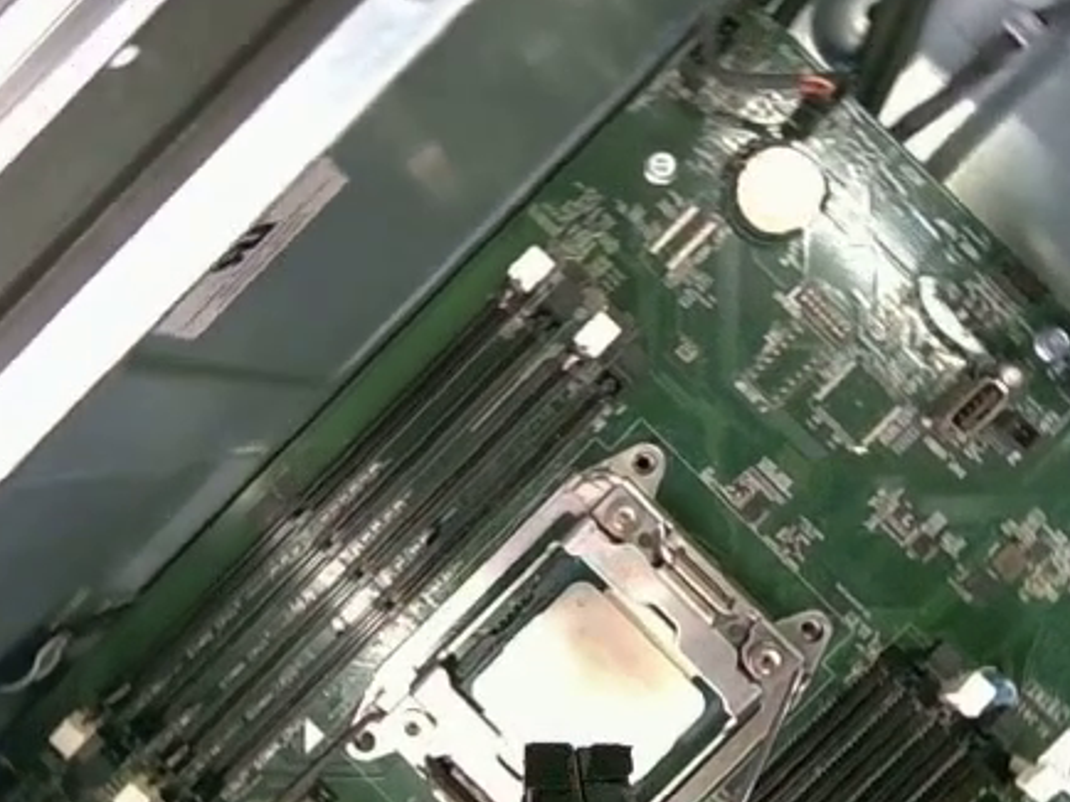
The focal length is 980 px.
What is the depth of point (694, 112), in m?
0.230
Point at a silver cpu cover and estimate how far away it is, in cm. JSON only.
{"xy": [600, 632], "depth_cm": 22.3}
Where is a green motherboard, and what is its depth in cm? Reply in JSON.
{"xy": [1014, 672], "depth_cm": 22.9}
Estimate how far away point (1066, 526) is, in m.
0.229
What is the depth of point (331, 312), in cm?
17.8
